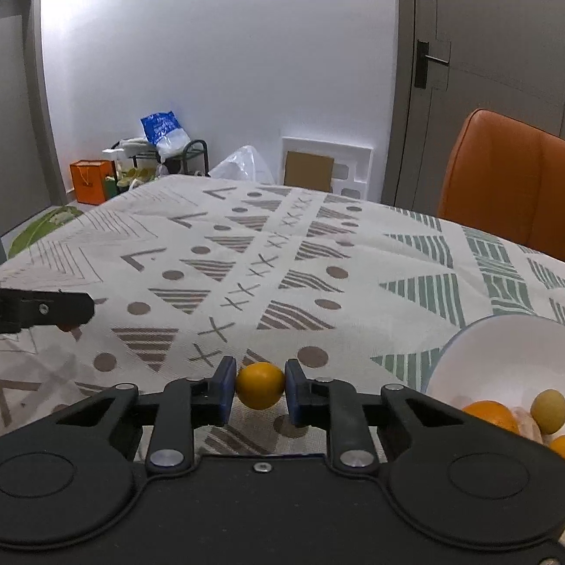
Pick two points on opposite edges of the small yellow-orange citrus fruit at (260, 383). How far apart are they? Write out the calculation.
Actual span ≈ 1.9 cm
Endpoints: (260, 361), (260, 410)
Apparent span = 410 − 361 = 49 px
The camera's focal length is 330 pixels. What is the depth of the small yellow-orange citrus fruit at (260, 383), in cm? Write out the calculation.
Distance = focal length × actual span / apparent span = 330 × 1.9 / 49 = 12.8 cm
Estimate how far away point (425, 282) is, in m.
0.250
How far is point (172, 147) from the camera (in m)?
1.624
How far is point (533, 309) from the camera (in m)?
0.218
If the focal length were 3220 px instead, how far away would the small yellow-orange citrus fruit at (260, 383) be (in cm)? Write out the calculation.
Distance = focal length × actual span / apparent span = 3220 × 1.9 / 49 = 124.9 cm
